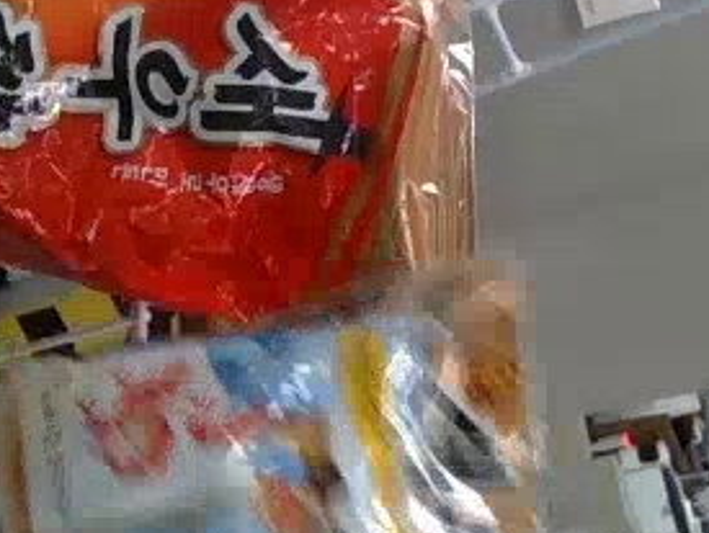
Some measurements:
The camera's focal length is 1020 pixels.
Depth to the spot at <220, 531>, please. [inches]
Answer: Estimated at 4.9 inches.
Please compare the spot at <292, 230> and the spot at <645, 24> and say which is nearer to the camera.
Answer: That would be the spot at <292, 230>.
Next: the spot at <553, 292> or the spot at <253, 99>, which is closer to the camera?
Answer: The spot at <253, 99> is in front.
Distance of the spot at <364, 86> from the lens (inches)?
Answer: About 8.0 inches from the camera.
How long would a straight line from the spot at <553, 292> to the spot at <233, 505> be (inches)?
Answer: About 59.2 inches, straight-line.
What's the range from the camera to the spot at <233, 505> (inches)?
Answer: 5.0 inches or so.
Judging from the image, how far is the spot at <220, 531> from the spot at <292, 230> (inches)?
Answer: They're about 3.4 inches apart.
